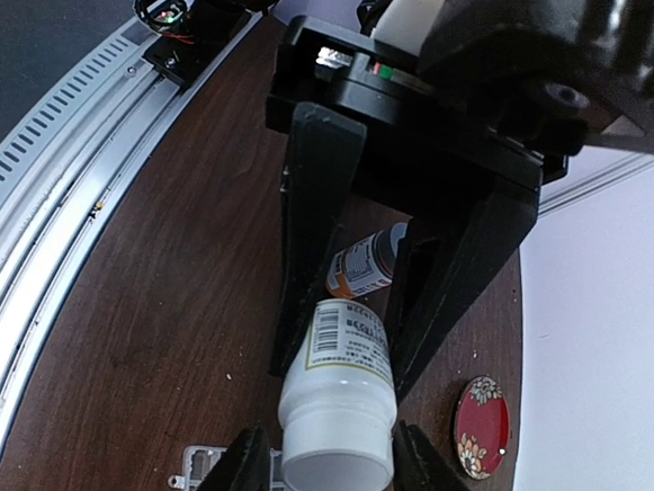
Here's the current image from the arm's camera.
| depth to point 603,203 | 0.682 m |
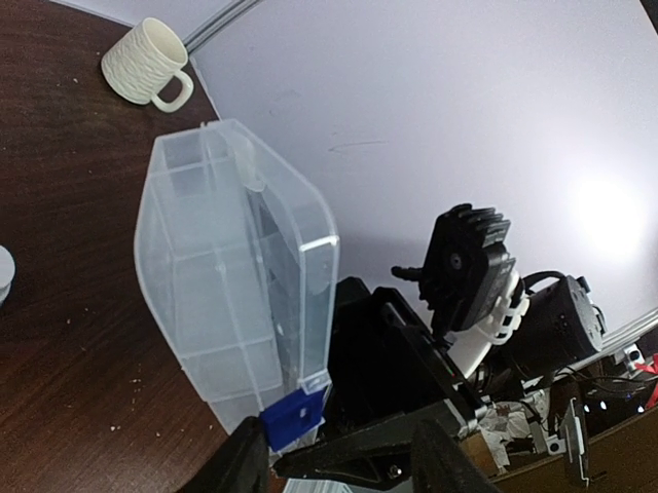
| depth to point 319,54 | 0.603 m |
